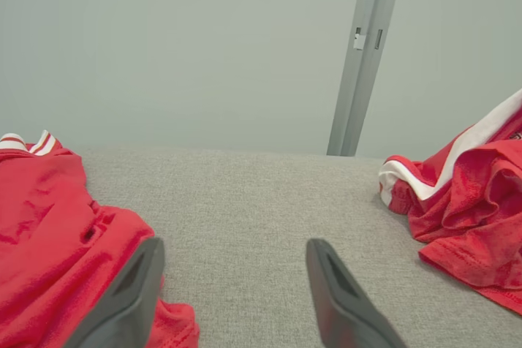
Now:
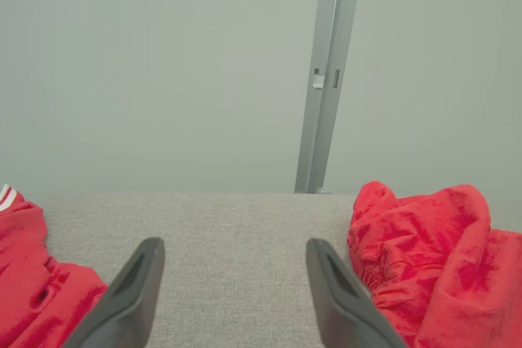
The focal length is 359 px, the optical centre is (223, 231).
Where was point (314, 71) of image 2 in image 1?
[356, 30]
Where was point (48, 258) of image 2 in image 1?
[91, 201]
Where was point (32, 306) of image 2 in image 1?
[82, 241]
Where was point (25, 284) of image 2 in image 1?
[71, 223]
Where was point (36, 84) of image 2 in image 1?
[69, 36]
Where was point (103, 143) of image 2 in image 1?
[134, 100]
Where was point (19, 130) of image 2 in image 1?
[51, 84]
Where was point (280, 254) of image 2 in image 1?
[322, 210]
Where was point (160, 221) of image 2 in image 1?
[198, 174]
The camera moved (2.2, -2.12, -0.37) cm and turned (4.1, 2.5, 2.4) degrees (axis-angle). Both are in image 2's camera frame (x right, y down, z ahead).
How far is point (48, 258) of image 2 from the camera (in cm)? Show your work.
Same point in image 1: (91, 201)
Lens distortion: small
Corrected for the turn = (91, 201) rotated by (-4.1, -2.5, -2.4) degrees = (73, 232)
Shift in y = 232 - 258 = -26 px
Pixels from centre = 232 - 231 = 1 px
Depth = (focal length * move down - pixels from centre * move ahead) / shift = (359 * (-2.12) - 1 * (-0.37)) / (-26) = (-761.08 - (-0.37)) / (-26) = -760.71 / (-26) = 29.3 cm
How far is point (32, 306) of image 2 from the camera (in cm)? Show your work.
Same point in image 1: (82, 241)
Lens distortion: small
Corrected for the turn = (82, 241) rotated by (-4.1, -2.5, -2.4) degrees = (64, 274)
Shift in x = 64 - 32 = 32 px
Pixels from centre = 64 - 223 = -159 px
Depth = (focal length * move right - pixels from centre * move ahead) / shift = (359 * 2.2 - (-159) * (-0.37)) / 32 = (789.8 - 58.83) / 32 = 730.97 / 32 = 22.8 cm
